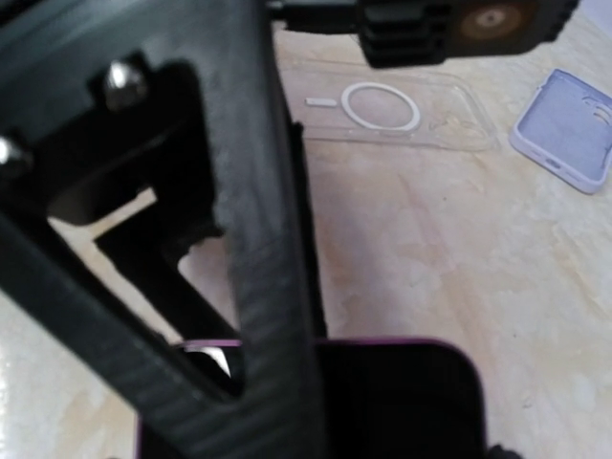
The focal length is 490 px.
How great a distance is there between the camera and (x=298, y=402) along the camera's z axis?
0.066 m

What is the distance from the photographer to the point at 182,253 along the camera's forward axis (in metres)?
0.142

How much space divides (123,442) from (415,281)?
0.152 meters

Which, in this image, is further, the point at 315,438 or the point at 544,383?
the point at 544,383

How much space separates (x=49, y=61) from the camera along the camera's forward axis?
2.46 inches

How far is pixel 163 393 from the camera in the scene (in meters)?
0.066

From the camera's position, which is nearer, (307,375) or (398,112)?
(307,375)

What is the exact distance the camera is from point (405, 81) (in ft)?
1.151

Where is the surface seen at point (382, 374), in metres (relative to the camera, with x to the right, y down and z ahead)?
(0.016, 0.029, 0.094)

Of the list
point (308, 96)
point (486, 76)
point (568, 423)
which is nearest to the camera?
point (568, 423)

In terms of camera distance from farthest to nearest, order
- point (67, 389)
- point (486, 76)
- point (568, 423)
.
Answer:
point (486, 76), point (568, 423), point (67, 389)

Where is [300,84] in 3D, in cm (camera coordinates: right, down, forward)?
(0.0, -9.9, 32.4)

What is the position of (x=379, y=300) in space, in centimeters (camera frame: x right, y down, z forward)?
(3.7, 3.3, 22.7)

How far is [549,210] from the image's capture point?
291 millimetres

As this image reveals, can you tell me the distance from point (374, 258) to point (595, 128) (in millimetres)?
257

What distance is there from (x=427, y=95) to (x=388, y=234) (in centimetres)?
14.4

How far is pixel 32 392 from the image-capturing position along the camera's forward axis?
172 millimetres

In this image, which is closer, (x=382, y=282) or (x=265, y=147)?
(x=265, y=147)

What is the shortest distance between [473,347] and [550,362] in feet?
0.141

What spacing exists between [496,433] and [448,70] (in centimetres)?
28.5

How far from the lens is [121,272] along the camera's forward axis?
134mm

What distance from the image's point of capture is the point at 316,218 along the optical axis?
0.253m

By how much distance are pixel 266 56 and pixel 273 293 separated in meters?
0.033
